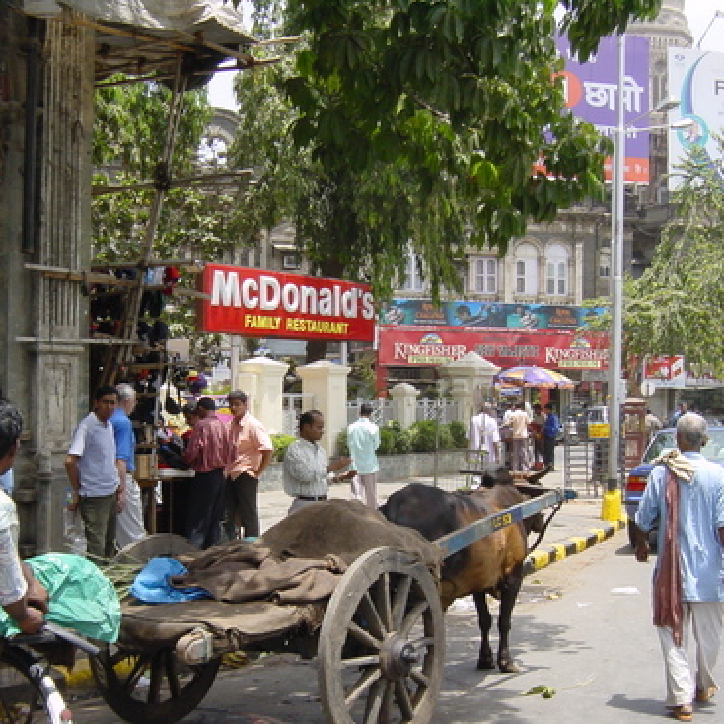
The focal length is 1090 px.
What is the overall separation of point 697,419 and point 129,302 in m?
5.06

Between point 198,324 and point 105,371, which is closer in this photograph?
point 105,371

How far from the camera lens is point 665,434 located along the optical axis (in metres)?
15.0

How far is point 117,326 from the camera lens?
9.61 m

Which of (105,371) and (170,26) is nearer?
(170,26)

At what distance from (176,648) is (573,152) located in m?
4.87

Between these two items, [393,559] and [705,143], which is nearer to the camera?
[393,559]

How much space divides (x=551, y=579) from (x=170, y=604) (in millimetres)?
7730

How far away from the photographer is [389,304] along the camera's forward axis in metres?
39.0

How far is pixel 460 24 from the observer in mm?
6552

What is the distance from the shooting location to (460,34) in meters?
6.58

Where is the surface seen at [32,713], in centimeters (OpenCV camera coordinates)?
(-136, 145, 444)

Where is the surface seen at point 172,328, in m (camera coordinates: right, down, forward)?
(-3.39, -0.59, 19.67)

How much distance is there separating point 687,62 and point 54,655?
5134 cm

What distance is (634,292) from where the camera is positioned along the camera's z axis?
27.7 meters

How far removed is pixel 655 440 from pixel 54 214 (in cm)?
988

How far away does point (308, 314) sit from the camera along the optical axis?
17.9m

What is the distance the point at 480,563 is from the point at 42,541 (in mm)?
3391

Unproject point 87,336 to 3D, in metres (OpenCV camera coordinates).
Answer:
(-2.13, -0.20, 8.52)

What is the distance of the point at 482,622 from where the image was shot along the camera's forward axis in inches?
302

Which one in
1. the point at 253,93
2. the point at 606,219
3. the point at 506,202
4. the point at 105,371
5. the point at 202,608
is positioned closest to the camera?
the point at 202,608

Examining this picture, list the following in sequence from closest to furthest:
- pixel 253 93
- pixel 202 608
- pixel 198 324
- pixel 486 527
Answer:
pixel 202 608 → pixel 486 527 → pixel 198 324 → pixel 253 93

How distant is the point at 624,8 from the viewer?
717cm
